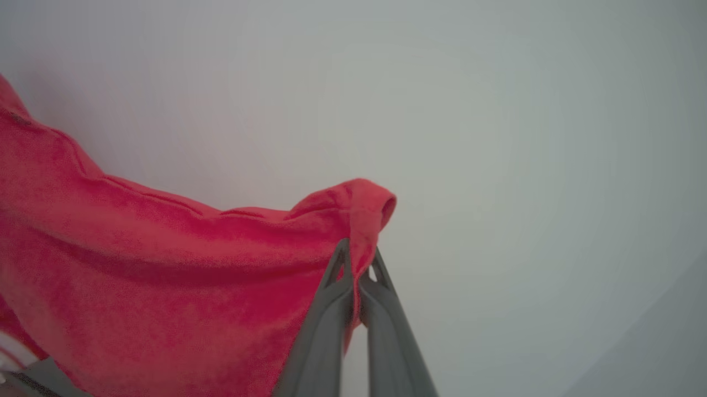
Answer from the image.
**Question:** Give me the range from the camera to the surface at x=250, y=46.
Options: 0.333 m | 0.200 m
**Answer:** 0.333 m

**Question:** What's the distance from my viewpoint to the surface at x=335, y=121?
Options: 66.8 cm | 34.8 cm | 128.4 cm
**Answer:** 34.8 cm

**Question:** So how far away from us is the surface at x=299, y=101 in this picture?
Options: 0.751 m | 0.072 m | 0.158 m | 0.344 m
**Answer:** 0.344 m

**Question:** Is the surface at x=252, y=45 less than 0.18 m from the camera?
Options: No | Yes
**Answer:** No

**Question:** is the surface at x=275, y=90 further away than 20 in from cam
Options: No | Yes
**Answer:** No

